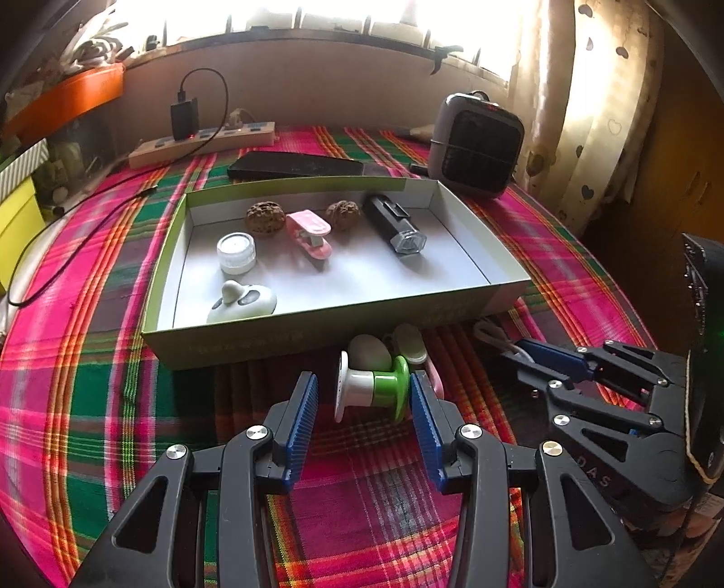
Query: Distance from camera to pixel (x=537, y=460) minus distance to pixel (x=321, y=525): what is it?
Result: Approx. -33 mm.
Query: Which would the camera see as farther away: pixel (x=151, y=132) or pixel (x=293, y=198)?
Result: Pixel (x=151, y=132).
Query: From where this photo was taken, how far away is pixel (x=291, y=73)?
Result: Approx. 386 mm.
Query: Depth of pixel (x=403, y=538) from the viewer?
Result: Approx. 95 mm.
